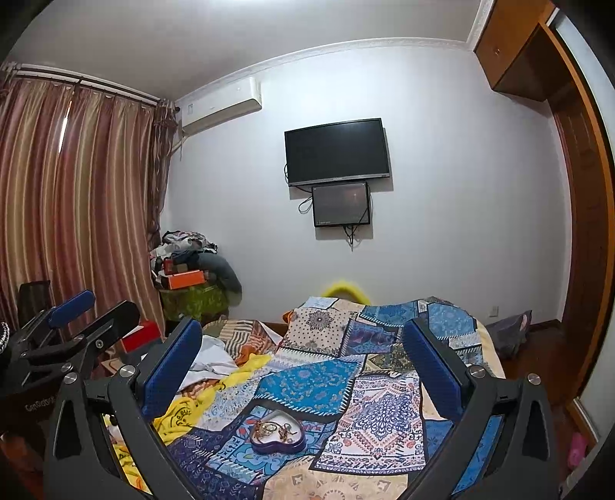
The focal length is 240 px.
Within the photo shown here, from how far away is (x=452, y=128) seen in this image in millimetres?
1308

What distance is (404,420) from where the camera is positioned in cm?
32.3

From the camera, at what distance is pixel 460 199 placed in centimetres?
137.6

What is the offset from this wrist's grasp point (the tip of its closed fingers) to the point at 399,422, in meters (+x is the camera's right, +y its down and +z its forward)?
(0.177, 0.263, 0.189)

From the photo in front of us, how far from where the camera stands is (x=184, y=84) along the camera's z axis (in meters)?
1.790

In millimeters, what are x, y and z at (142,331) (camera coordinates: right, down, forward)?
(-890, 437, 1086)

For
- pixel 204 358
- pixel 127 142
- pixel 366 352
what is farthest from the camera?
pixel 127 142

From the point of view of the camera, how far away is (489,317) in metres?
1.390

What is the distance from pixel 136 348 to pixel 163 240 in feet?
4.216

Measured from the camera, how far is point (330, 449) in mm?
294

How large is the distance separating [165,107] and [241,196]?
57.45 inches

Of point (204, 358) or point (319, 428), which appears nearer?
point (319, 428)

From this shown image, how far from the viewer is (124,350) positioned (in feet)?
3.145

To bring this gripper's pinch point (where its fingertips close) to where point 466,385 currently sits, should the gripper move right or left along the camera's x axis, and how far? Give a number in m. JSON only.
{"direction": "right", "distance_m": 0.062}

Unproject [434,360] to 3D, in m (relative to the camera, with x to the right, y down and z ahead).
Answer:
(0.060, 0.047, 0.086)

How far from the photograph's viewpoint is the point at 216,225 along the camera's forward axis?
2.027 meters

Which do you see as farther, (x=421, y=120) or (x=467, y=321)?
(x=421, y=120)

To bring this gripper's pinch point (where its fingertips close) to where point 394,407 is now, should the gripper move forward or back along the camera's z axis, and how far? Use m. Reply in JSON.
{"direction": "forward", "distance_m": 0.225}

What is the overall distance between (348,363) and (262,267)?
1375mm

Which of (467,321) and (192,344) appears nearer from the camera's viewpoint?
(192,344)

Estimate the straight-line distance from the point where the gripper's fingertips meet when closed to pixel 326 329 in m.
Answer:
0.775

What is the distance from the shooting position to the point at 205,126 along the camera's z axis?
1970 millimetres

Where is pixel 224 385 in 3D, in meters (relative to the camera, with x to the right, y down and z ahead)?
(-0.228, 0.399, 0.622)

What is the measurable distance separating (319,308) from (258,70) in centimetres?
213.9

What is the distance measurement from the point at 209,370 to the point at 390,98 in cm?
206.2

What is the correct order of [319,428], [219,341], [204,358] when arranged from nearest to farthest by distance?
1. [319,428]
2. [204,358]
3. [219,341]

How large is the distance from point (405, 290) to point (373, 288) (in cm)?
24.4
